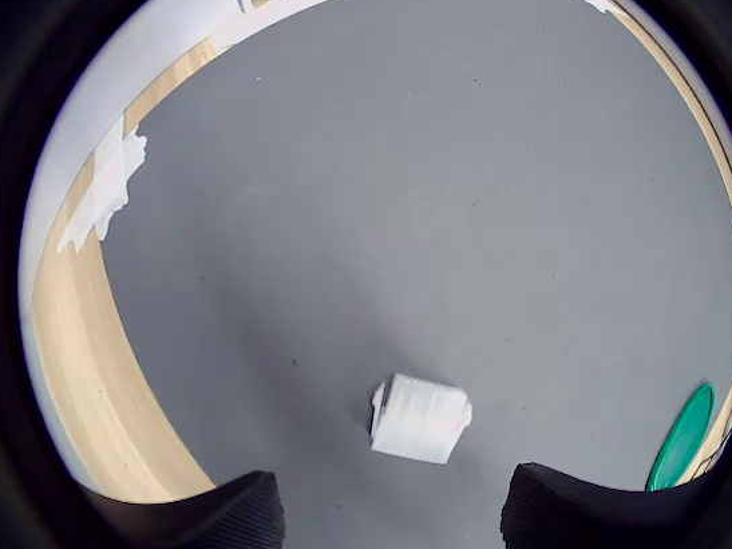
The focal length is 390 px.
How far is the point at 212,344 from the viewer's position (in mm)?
120

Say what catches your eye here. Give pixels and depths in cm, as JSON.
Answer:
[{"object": "terminal", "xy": [420, 417], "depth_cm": 10.6}]

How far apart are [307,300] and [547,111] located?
0.118 meters

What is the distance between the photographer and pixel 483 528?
0.111 metres

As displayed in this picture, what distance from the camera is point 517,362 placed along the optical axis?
11.6 centimetres

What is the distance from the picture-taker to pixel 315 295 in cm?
12.0

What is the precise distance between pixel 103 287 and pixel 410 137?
149 millimetres

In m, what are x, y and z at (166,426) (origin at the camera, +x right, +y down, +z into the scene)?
(-0.086, 0.063, 0.119)

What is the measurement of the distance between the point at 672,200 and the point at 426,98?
0.134 metres

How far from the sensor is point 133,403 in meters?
0.120

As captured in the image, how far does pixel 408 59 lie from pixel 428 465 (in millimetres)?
153

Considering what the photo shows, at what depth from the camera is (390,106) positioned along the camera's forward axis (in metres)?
0.124

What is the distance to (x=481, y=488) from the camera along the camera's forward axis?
11.3 centimetres

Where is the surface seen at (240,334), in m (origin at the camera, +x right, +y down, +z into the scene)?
(-0.043, 0.020, 0.120)

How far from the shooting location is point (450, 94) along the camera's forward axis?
0.405 ft
